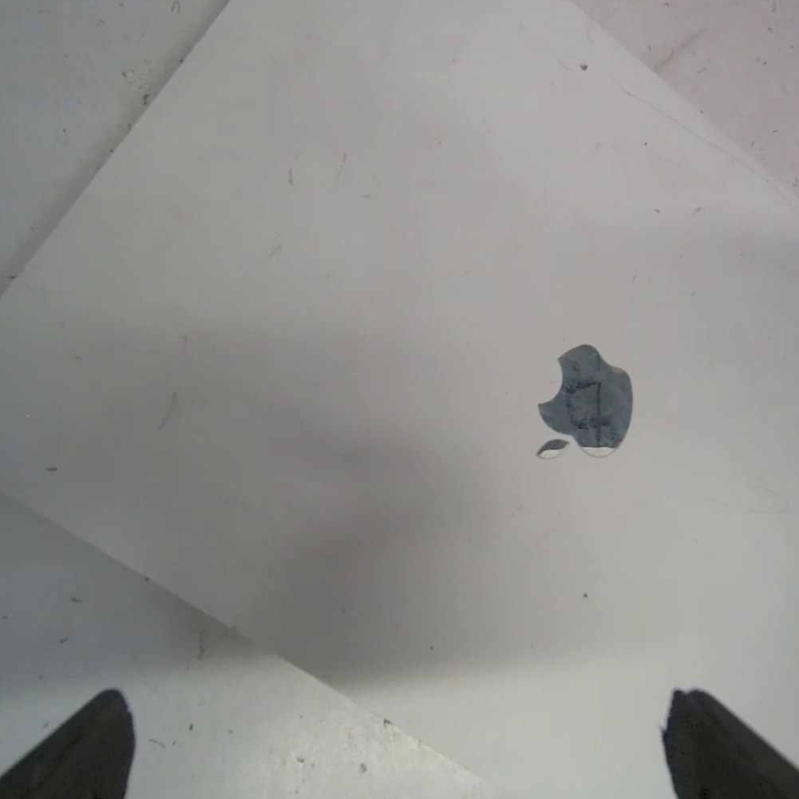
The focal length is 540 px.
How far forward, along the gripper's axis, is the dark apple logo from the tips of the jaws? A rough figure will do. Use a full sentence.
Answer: Projected onto the approach axis, the distance from the fingertips to the dark apple logo comes to 91 mm.
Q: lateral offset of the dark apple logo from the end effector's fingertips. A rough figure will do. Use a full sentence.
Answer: For the fingers to line up with the dark apple logo, the hand should shift 56 mm to the right.
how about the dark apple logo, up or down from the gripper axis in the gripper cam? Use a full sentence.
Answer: Seen from the hand camera, aiming at the dark apple logo calls for a shift up.
